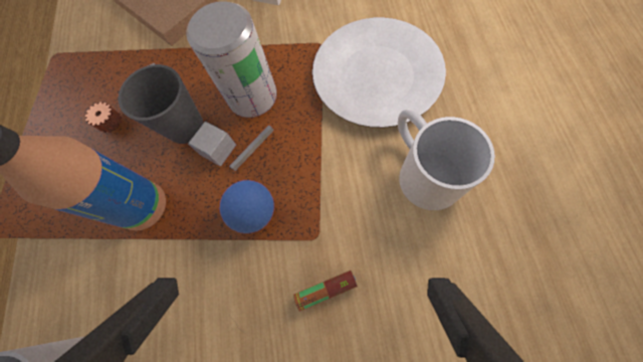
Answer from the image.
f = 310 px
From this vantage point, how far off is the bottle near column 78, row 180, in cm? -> roughly 25.5 cm
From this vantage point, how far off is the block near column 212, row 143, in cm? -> roughly 35.9 cm
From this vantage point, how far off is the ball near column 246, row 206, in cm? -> roughly 30.9 cm
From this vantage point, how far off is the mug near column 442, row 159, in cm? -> roughly 36.6 cm
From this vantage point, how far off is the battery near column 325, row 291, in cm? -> roughly 31.4 cm
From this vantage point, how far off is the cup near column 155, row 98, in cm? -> roughly 37.8 cm
